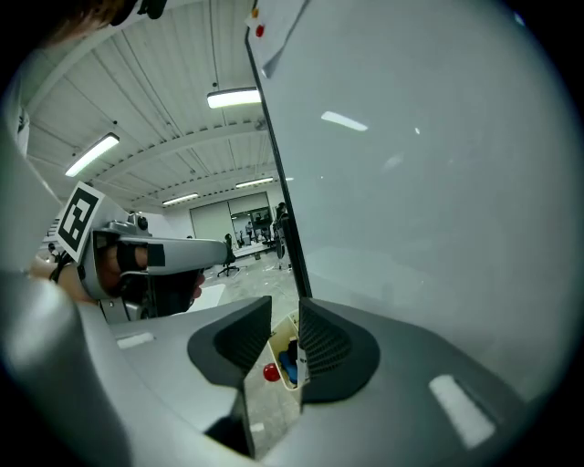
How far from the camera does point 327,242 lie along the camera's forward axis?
169 mm

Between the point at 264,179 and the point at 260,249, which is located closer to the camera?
the point at 264,179

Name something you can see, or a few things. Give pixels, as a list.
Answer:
- red cap (271, 373)
- blue marker (287, 366)

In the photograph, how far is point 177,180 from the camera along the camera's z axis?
2.92 m

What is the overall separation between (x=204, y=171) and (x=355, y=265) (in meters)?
4.03

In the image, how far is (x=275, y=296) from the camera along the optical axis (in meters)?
2.07

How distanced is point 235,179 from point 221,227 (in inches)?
64.25

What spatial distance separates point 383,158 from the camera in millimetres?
75

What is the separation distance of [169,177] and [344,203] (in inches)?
163.75

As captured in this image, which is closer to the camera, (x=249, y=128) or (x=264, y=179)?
(x=249, y=128)

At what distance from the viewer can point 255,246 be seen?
4562 mm

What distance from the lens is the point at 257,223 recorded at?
4.33 m

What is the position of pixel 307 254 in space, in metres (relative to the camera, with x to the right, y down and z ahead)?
(0.028, 0.040, 0.230)

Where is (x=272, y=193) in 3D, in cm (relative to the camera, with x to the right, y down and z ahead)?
(-61.5, -123.0, 438.0)

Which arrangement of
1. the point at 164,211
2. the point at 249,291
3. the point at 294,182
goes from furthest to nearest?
the point at 164,211, the point at 249,291, the point at 294,182

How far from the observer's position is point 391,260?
90mm

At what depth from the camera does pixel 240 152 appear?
9.129 ft

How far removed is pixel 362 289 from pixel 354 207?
84 millimetres
